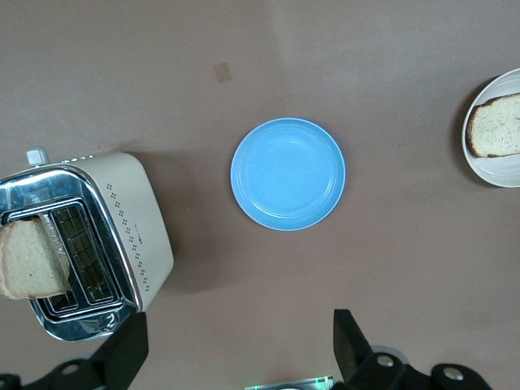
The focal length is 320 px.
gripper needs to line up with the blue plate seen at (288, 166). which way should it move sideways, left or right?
right
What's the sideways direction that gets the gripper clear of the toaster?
right
